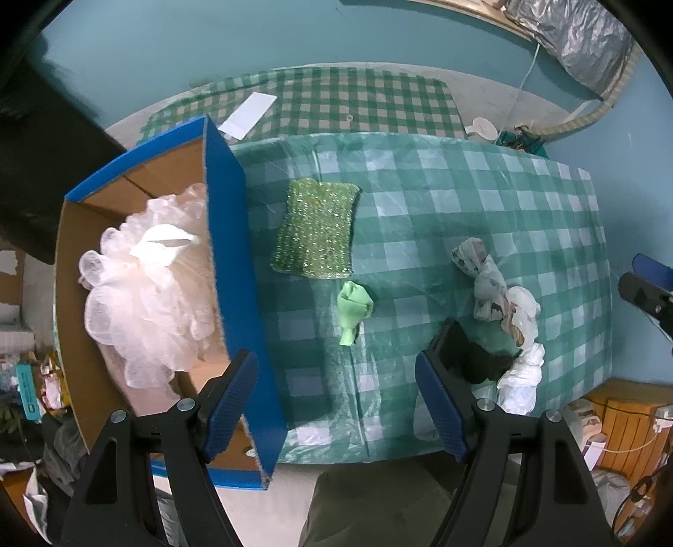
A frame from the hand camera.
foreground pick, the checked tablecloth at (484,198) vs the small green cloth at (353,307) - the small green cloth
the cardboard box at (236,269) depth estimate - 19.7 cm
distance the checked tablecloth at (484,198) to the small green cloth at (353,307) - 21.9 cm
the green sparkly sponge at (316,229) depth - 25.6 cm
